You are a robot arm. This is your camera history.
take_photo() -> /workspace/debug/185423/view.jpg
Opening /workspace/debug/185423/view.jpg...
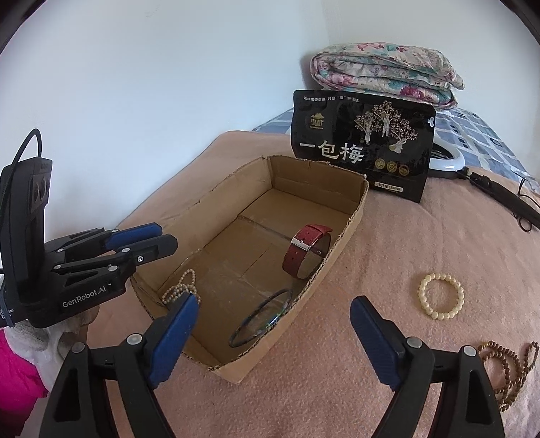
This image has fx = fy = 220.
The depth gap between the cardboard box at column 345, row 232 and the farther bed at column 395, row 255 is 1.2 in.
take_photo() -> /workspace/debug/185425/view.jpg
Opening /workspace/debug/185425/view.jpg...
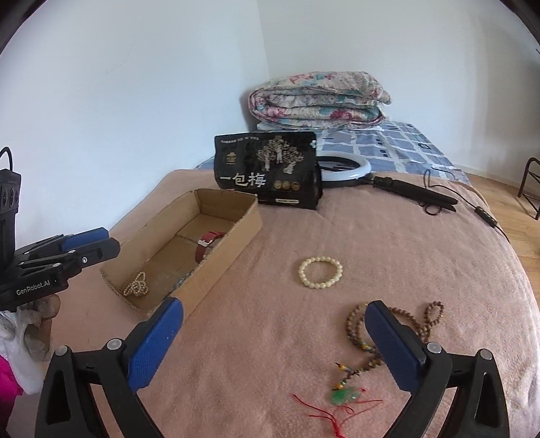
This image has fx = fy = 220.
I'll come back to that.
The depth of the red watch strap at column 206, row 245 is 11.5 in.
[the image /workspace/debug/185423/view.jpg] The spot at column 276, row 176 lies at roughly 13.5 in from the camera.
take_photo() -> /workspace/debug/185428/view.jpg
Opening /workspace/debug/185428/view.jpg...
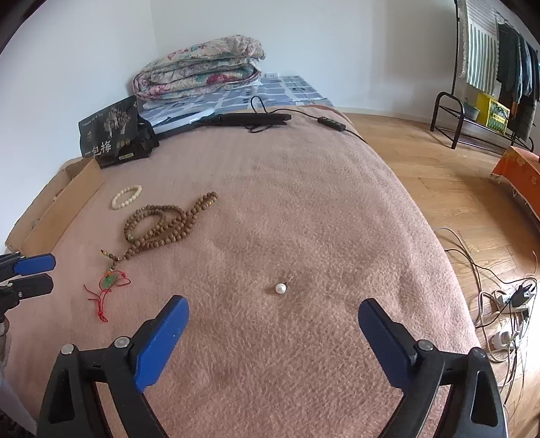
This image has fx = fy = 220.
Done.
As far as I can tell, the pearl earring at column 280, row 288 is 6.9 in from the camera.
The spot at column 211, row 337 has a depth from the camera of 5.9 in.
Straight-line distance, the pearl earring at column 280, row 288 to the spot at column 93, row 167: 17.2 in.
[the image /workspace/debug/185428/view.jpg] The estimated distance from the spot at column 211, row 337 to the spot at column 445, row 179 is 47.3 in.
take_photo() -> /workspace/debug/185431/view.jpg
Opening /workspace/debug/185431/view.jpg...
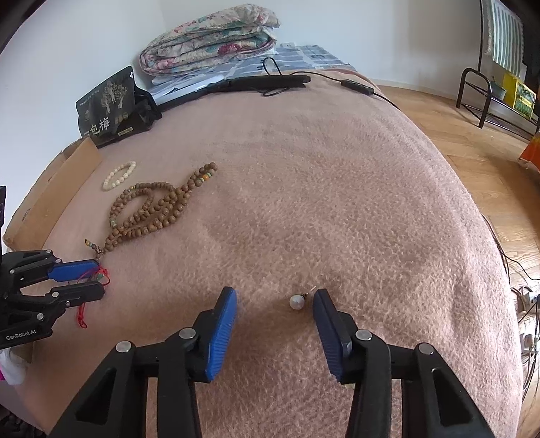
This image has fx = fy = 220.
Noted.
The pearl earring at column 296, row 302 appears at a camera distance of 4.7 in.
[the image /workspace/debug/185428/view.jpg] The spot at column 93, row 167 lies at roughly 13.1 in from the camera.
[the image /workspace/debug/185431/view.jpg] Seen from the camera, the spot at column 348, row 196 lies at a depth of 6.6 in.
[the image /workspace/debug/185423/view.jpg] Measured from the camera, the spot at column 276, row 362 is 6.5 in away.
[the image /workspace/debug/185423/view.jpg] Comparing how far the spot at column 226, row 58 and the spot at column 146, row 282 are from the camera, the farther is the spot at column 226, row 58.
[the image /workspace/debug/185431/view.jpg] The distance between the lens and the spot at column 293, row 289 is 4.9 in.
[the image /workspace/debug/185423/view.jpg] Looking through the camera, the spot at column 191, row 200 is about 15.4 in away.
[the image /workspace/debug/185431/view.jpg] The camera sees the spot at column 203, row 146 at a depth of 10.1 in.
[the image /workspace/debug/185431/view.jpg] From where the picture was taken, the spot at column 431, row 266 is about 4.6 in away.
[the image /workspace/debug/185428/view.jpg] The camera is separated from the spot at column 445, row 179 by 33.1 in.
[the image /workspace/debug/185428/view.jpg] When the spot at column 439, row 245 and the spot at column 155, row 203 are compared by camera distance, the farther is the spot at column 155, row 203.
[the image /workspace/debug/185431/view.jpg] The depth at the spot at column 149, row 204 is 7.5 in.
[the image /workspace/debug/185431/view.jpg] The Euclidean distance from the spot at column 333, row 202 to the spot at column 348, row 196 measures 0.6 in.
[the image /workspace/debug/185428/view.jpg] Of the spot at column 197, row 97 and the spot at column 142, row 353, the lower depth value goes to the spot at column 142, row 353.
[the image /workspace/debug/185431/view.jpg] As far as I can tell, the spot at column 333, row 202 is 6.5 in from the camera.
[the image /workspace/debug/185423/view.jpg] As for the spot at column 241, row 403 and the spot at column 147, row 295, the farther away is the spot at column 147, row 295.
